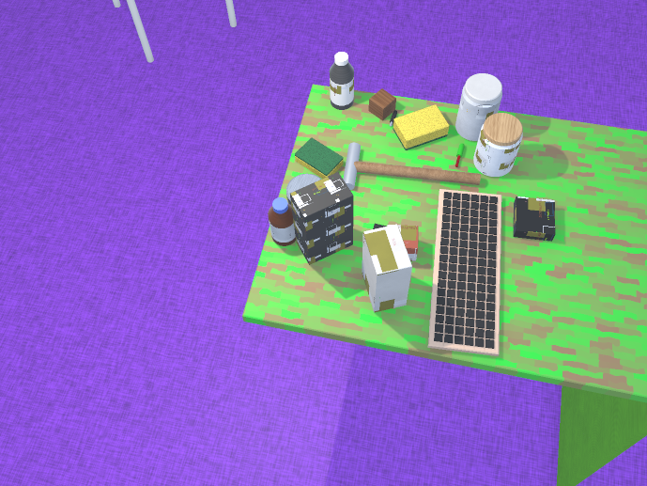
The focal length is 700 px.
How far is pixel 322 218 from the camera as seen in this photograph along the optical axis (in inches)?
51.27

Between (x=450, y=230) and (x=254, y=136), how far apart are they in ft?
4.39

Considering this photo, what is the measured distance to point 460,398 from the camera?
2.10 meters

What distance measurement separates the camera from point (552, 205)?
1.45 m

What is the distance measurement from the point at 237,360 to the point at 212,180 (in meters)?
0.70

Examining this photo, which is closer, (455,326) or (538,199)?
(455,326)

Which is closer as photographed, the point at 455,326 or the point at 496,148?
the point at 455,326

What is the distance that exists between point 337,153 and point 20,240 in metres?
1.42

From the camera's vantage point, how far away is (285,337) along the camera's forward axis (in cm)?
221.3

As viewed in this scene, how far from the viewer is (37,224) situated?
245.4 cm

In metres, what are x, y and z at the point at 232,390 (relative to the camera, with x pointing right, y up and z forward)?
(-0.278, -0.450, 2.133)

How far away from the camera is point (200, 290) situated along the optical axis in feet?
7.56

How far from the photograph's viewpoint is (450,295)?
4.486 ft

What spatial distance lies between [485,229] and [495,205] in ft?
0.21

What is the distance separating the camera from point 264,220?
7.980 ft

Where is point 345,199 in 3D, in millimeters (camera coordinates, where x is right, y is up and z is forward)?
(40, 80, 1287)

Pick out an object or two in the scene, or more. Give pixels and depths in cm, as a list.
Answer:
- jar (498, 144): 142.5 cm
- sponge (318, 158): 152.9 cm
- box (386, 268): 123.6 cm

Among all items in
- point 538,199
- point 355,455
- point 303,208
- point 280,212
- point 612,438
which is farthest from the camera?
point 355,455
